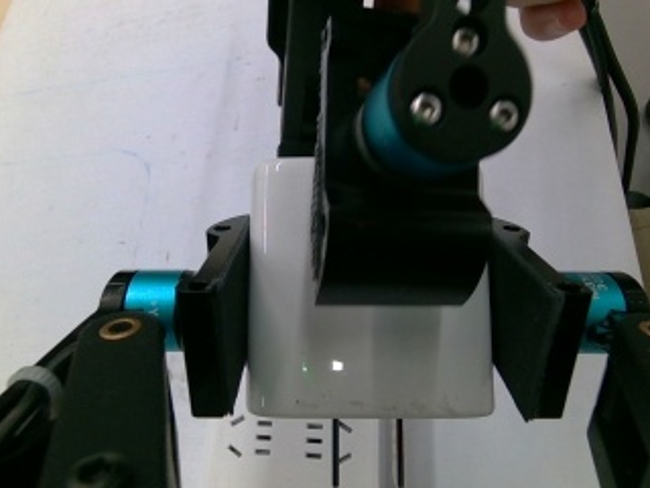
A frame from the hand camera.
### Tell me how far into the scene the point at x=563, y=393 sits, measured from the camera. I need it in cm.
Somewhere near 7.9 cm.

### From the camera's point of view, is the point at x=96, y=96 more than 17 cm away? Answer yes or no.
Yes.

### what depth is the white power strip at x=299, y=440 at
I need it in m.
About 0.211 m.

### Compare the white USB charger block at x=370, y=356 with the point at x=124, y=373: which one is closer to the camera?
The closer one is the point at x=124, y=373.

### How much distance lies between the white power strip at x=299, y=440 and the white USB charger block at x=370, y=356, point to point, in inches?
approx 5.6 in

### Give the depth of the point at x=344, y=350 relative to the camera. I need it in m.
The point at x=344, y=350 sits about 0.090 m away.

